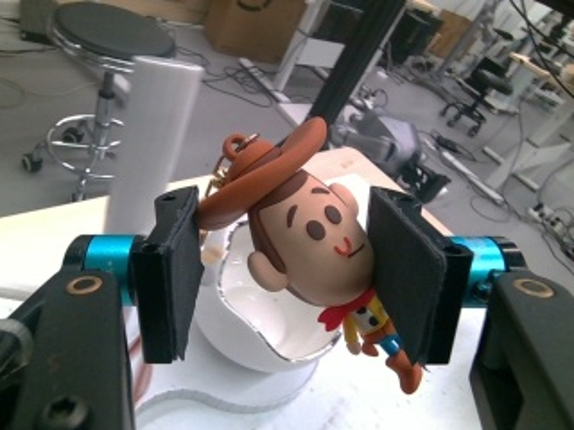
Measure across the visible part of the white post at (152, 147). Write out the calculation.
Real span ≈ 1.9 cm
Edges: (120, 141), (178, 153)
Apparent span = √((178 - 120)² + (153 - 141)²) = 59 px
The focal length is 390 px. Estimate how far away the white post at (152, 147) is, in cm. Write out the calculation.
Depth = focal length · real span / apparent span = 390 · 1.9 / 59 = 12.6 cm
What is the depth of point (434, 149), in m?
2.571
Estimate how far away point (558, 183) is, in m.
2.944
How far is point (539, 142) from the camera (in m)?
2.190
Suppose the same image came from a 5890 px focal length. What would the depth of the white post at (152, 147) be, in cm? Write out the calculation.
Depth = focal length · real span / apparent span = 5890 · 1.9 / 59 = 189.7 cm
